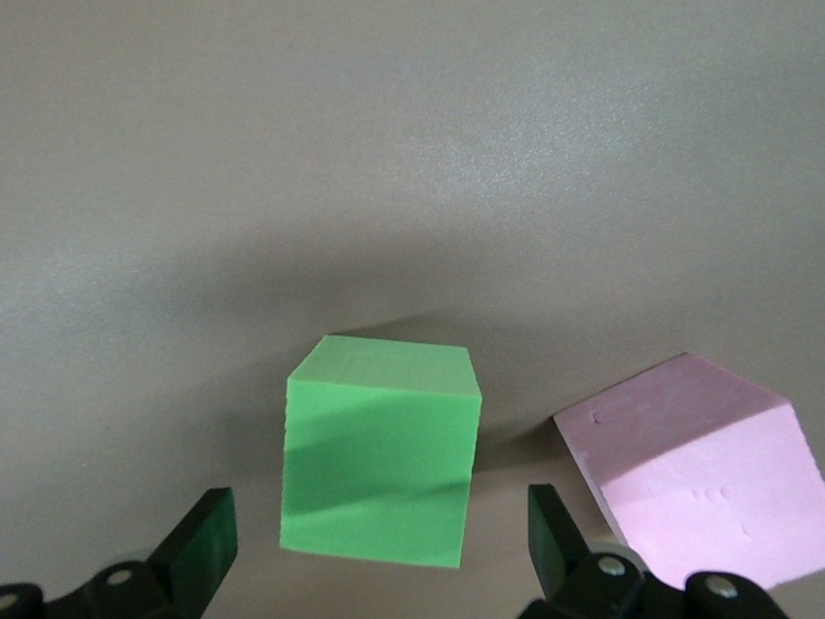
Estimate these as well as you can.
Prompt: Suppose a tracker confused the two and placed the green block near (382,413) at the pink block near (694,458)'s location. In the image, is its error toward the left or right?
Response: right

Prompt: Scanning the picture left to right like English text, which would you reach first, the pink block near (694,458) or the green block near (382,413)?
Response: the green block

